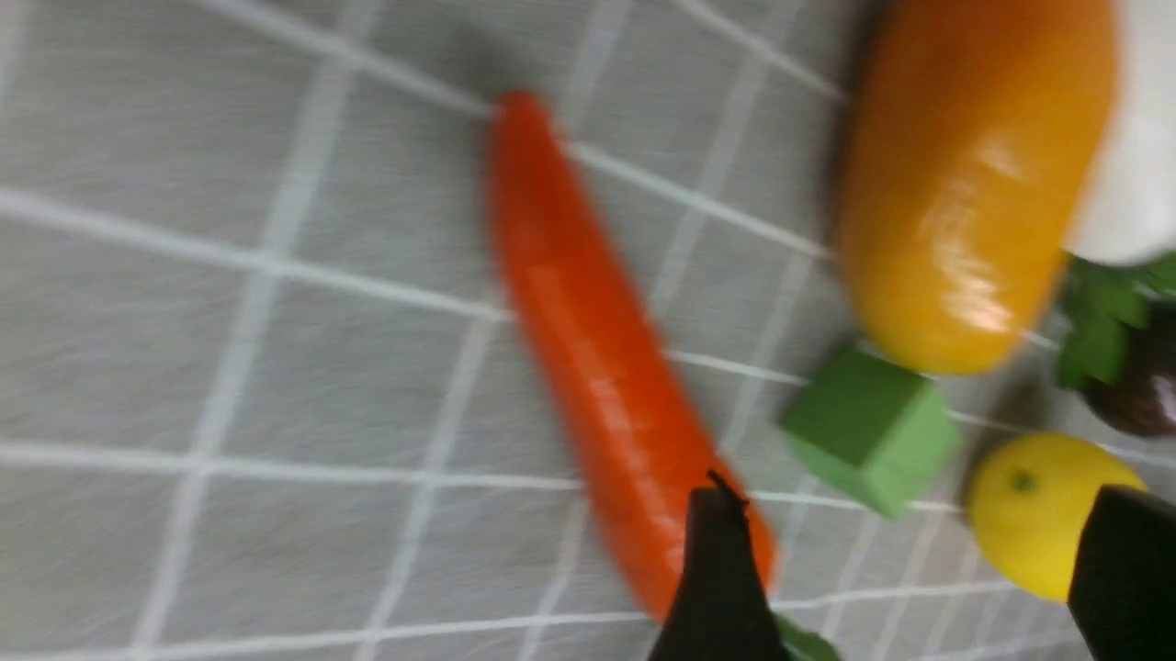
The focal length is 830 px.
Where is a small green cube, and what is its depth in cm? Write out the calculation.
Location: (868, 431)
Edges: (810, 380), (935, 474)
Size in the image = sqrt((935 - 810)^2 + (474 - 380)^2) = 156 px
Actual size ≈ 4.5 cm
Depth = focal length * actual size / size in the image = 830 * 4.5 / 156 = 23.9 cm
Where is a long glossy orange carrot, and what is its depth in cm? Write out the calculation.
Location: (606, 366)
Edges: (544, 378), (651, 323)
Size in the image = sqrt((651 - 544)^2 + (378 - 323)^2) = 120 px
Actual size ≈ 2.6 cm
Depth = focal length * actual size / size in the image = 830 * 2.6 / 120 = 18.0 cm
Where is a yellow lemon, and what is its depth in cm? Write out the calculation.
Location: (1033, 510)
Edges: (996, 568), (1088, 441)
Size in the image = sqrt((1088 - 996)^2 + (568 - 441)^2) = 157 px
Actual size ≈ 6.1 cm
Depth = focal length * actual size / size in the image = 830 * 6.1 / 157 = 32.2 cm
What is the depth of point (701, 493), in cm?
11.1
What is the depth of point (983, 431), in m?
0.34
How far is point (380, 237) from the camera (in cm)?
16.1
